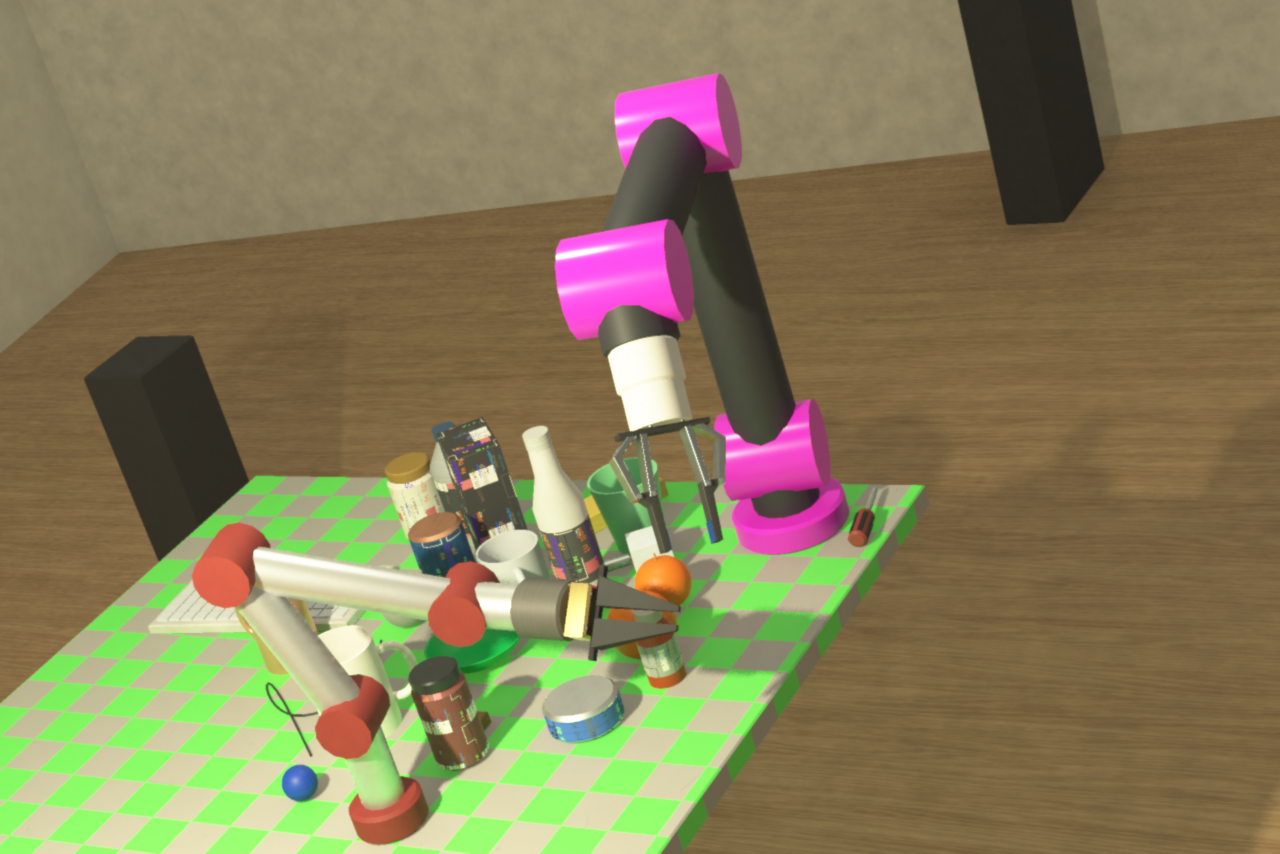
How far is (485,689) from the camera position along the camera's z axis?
2.732 meters

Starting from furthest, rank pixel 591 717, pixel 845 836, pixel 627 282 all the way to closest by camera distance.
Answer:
pixel 845 836 → pixel 591 717 → pixel 627 282

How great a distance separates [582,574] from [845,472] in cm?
178.3

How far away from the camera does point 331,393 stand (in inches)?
217.64

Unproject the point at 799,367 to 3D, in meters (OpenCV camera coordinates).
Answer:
(0.329, -0.123, 4.980)

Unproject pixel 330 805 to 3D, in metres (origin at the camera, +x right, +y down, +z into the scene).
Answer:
(-0.334, 0.408, 2.602)

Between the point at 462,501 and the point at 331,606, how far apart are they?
0.706ft

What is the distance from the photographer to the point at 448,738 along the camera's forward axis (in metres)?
2.570

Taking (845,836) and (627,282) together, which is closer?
(627,282)

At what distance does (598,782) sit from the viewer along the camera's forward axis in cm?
250.3

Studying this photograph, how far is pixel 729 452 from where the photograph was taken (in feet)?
9.169

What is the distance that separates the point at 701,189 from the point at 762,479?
36.9cm

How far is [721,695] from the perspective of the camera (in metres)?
2.588

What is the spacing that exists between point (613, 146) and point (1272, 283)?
1.959m

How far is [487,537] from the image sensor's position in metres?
2.918

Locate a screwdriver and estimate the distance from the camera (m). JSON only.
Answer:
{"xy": [863, 523], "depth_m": 2.791}

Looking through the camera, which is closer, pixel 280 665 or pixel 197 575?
pixel 197 575

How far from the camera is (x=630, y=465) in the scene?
294.2cm
